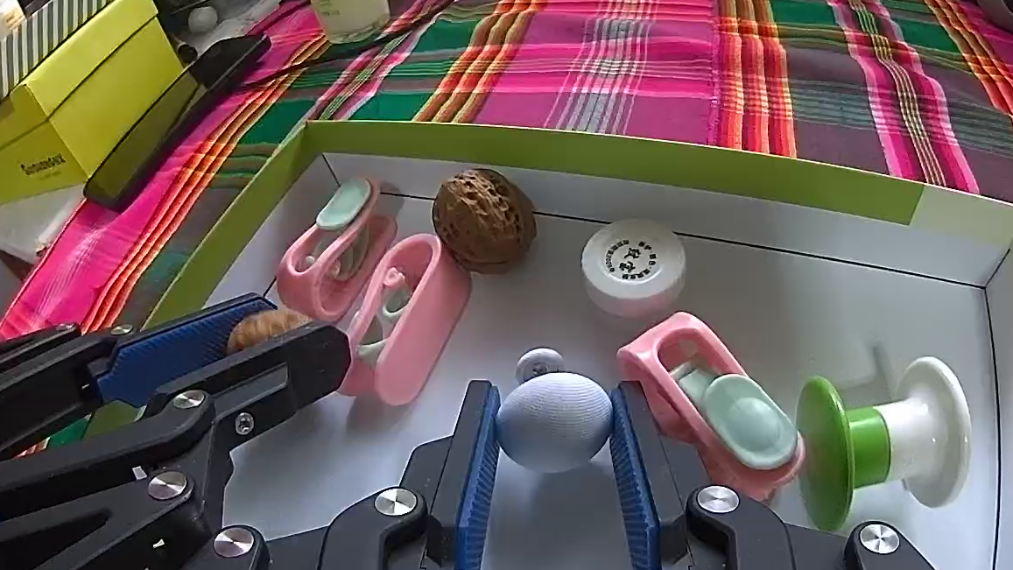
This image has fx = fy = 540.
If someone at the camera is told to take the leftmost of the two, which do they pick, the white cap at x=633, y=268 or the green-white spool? The white cap
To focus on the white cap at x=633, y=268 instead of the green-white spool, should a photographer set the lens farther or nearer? Farther
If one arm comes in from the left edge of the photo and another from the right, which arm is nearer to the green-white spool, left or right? Right
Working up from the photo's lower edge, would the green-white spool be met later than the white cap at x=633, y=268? No
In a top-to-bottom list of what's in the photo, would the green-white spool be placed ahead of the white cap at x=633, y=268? No
